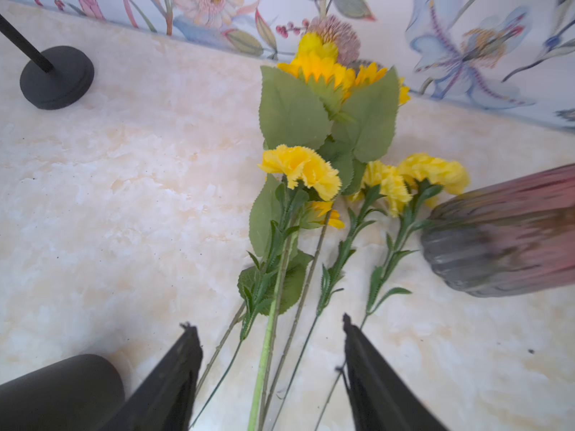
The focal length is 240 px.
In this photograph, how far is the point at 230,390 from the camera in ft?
0.864

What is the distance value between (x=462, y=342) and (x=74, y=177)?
20.96 inches

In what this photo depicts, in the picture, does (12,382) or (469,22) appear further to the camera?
(469,22)

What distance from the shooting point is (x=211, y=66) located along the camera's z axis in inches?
15.01

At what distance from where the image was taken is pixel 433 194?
0.287 m

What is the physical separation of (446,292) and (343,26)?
344mm

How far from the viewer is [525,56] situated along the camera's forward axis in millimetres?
304

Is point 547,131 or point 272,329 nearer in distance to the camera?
point 272,329

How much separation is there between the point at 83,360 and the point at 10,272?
17.0cm

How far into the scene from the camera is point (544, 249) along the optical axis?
201 mm

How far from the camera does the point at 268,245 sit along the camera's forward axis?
0.895ft

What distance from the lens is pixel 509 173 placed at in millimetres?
338

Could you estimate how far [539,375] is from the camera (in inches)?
10.83

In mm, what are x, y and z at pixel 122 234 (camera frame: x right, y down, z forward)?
(-219, 23, 306)

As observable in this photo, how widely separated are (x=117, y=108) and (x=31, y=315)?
0.287 metres

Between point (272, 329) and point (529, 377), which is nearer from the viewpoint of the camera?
point (272, 329)

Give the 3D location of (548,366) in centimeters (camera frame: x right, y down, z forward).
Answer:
(27.2, 14.7, 27.8)
